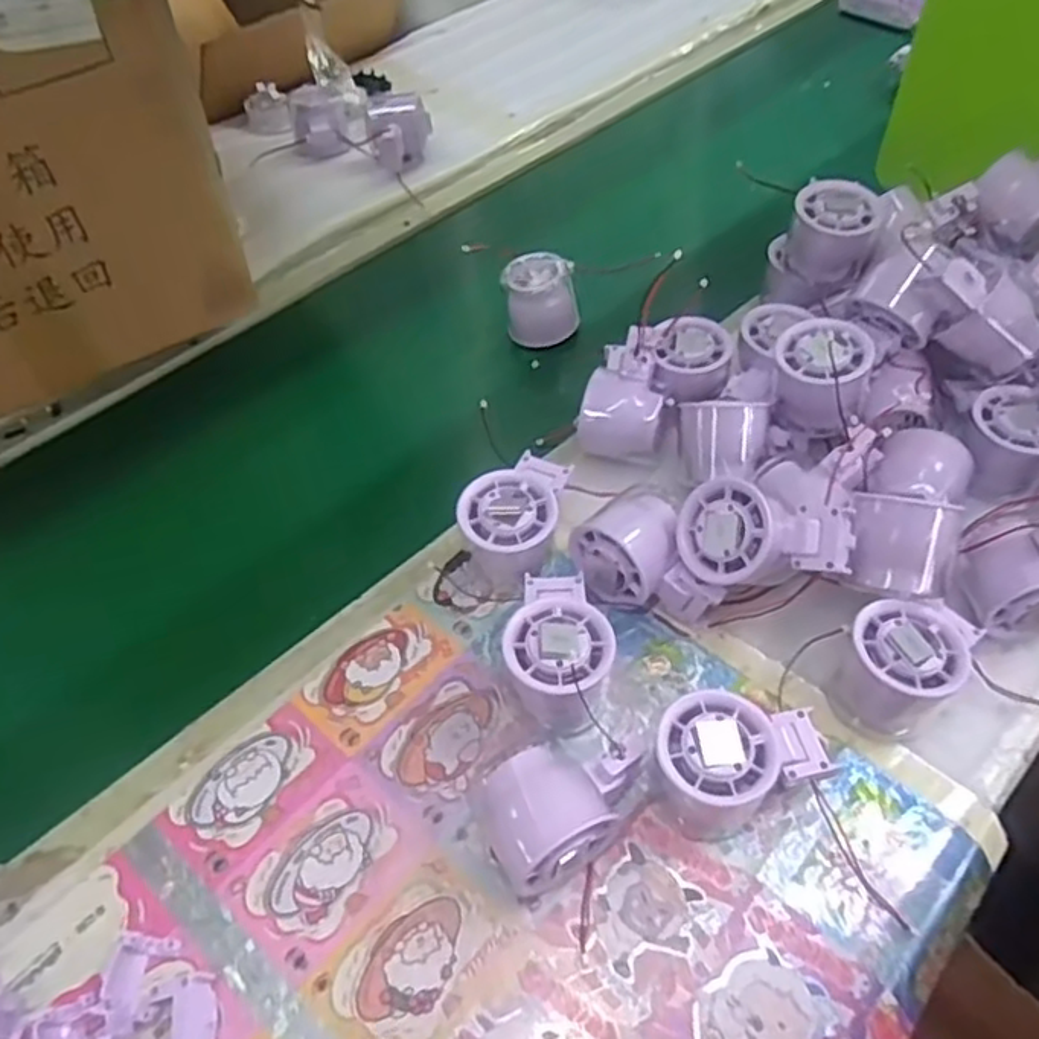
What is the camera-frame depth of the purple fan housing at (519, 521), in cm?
53.5
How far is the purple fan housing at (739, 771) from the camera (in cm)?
43.4
